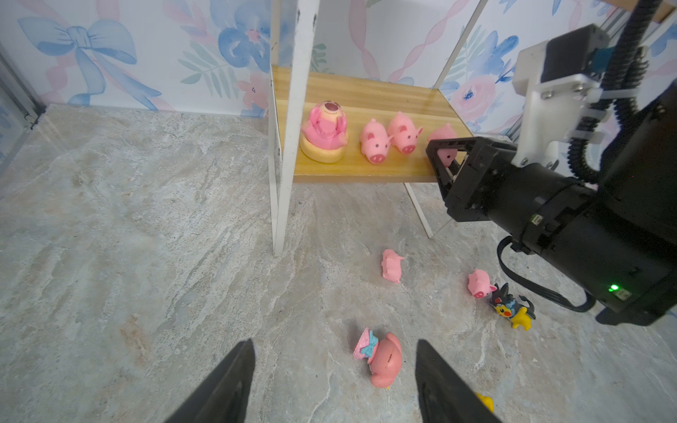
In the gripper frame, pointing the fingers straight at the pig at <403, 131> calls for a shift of 8 cm right and 4 cm up.
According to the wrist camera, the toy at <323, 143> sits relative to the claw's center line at 4 cm up.
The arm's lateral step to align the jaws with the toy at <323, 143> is 1 cm left.
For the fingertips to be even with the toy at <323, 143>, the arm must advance 18 cm.
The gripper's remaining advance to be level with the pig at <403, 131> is 23 cm.
